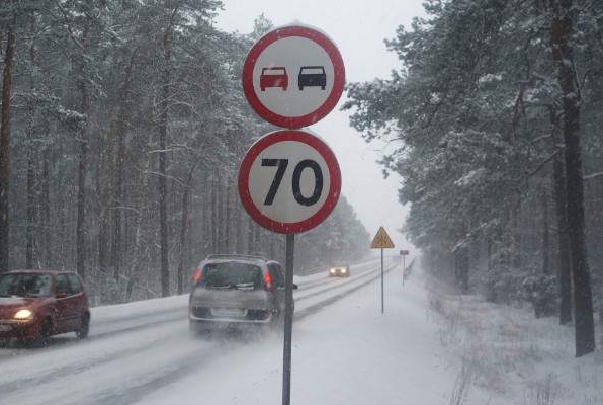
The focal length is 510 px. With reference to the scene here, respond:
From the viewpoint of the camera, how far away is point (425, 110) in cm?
1336

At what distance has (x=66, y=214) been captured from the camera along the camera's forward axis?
46.1 meters

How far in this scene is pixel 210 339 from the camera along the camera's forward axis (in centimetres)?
1211

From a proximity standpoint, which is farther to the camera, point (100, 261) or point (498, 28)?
point (100, 261)

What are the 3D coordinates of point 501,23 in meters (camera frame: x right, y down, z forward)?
(4.87, -4.35, 12.40)

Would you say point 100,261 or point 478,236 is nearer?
point 478,236

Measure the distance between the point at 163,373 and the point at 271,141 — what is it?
21.1 feet

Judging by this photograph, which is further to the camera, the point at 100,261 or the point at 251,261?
the point at 100,261

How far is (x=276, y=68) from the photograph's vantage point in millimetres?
3473

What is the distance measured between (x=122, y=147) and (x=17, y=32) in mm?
13141

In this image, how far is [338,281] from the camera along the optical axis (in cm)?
4207

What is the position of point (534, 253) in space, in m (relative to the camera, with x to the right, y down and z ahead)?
(20.03, 4.39, 43.84)

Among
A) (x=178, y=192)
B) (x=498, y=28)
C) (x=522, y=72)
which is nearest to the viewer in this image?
(x=498, y=28)

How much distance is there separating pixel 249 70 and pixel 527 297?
2424 centimetres

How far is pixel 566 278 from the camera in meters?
20.4

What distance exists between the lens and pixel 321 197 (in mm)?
3329

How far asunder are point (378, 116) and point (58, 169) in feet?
101

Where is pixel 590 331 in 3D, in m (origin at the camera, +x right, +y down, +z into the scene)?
(7.72, 3.45, 13.68)

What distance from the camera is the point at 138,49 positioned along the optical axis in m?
25.0

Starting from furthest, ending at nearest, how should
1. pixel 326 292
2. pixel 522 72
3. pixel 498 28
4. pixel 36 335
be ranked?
pixel 326 292 → pixel 522 72 → pixel 498 28 → pixel 36 335

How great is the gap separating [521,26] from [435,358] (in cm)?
841

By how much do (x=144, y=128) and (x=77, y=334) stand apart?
58.7 ft

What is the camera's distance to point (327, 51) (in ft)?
11.3
